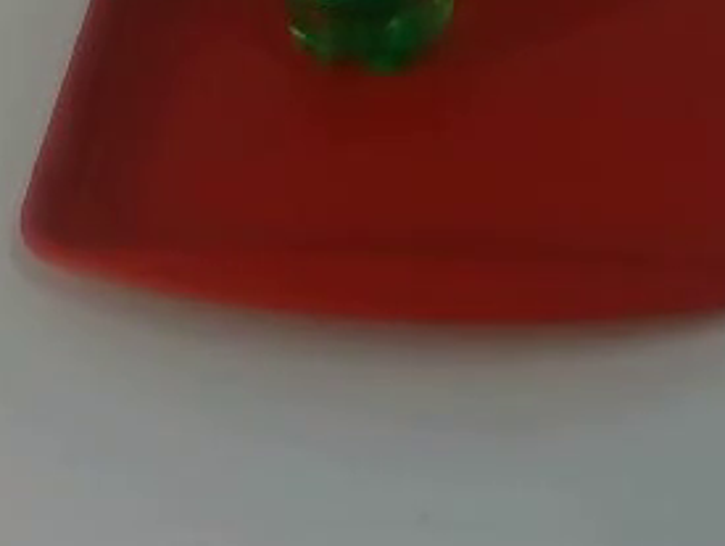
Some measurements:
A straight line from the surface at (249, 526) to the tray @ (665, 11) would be 25.4 cm long.
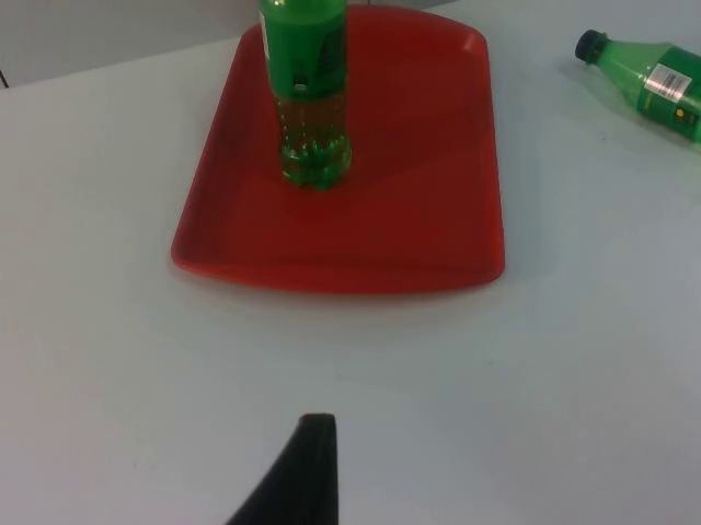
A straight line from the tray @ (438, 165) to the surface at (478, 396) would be 22.9 cm long.
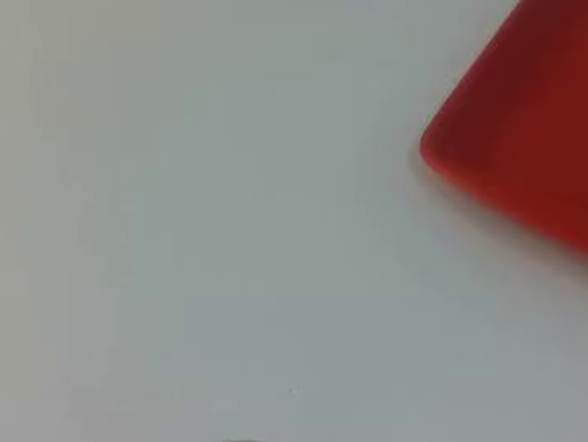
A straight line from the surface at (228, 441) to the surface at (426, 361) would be 9.9 cm long.
